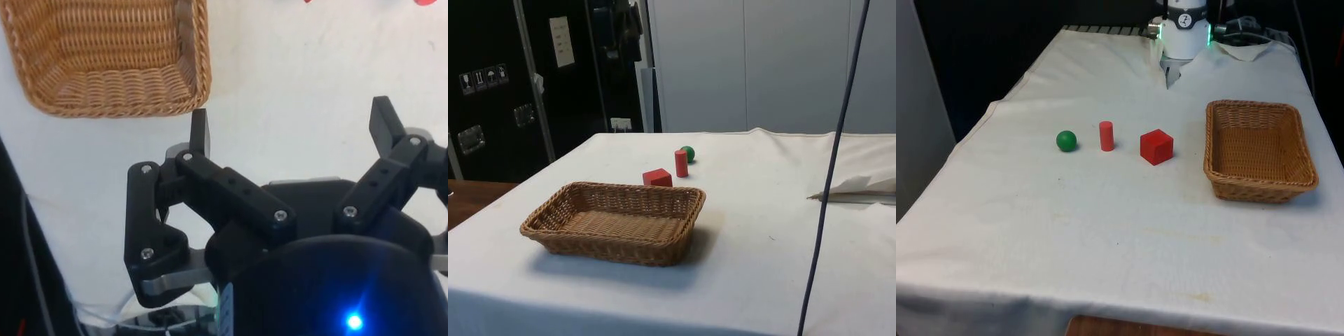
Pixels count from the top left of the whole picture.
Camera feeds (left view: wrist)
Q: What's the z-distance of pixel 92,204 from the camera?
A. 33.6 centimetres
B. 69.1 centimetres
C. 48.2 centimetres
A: B. 69.1 centimetres
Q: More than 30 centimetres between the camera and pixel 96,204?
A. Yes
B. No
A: A. Yes
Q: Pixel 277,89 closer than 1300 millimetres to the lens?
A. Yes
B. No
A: A. Yes
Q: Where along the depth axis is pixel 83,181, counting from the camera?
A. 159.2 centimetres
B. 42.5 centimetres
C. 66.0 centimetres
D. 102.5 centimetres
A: C. 66.0 centimetres
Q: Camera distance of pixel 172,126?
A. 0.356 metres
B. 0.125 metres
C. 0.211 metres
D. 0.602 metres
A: D. 0.602 metres
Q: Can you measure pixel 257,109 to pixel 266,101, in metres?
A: 0.015 metres
